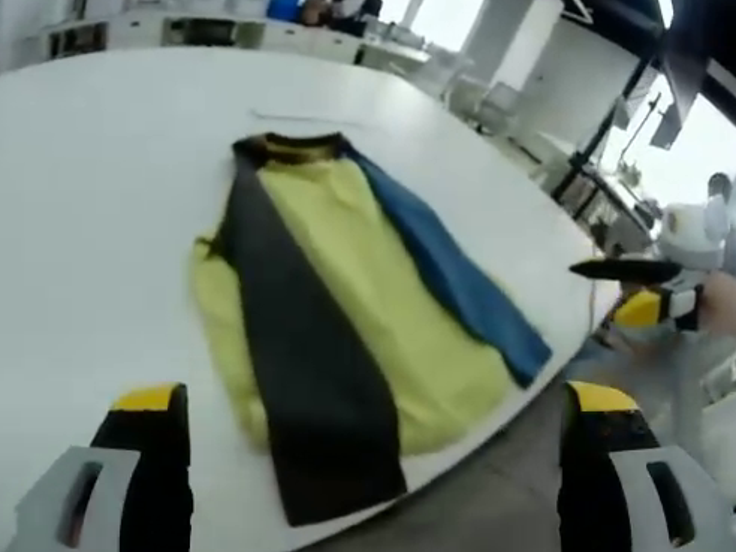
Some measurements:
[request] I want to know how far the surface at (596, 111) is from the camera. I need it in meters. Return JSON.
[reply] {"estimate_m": 3.341}
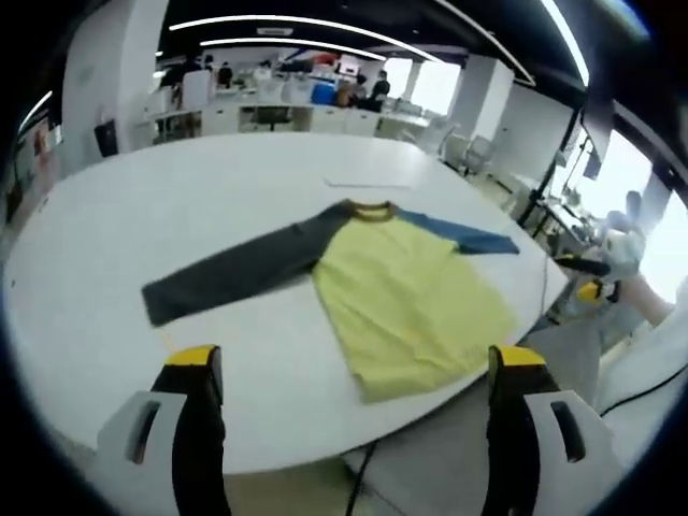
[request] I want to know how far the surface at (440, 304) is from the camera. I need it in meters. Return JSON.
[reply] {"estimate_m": 0.375}
